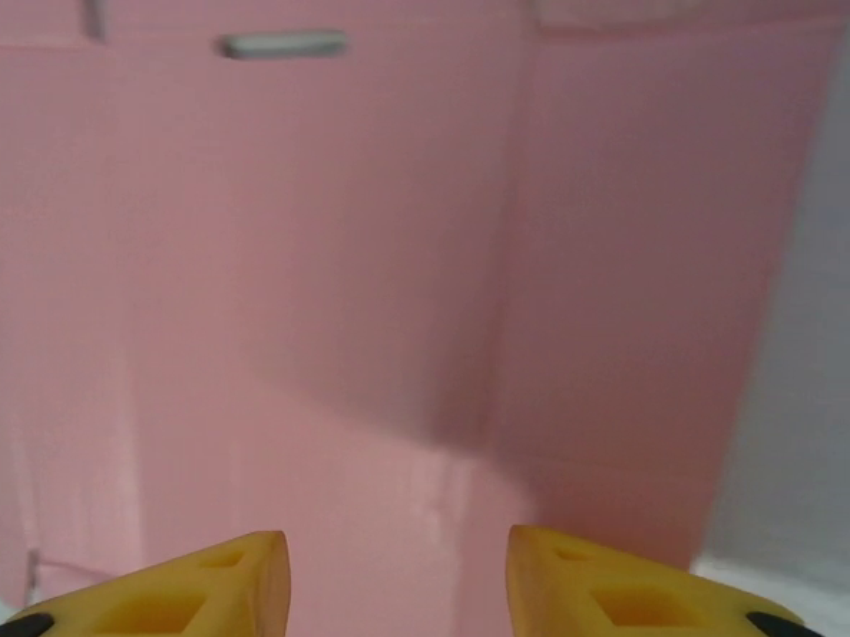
- end effector lateral offset to the slit seen at [281, 45]: 2.2cm left
- Hand cam up/down from the gripper's centerline for the slit seen at [281, 45]: up
- jaw tips to the slit seen at [281, 45] forward along the tool axis: 4.8cm
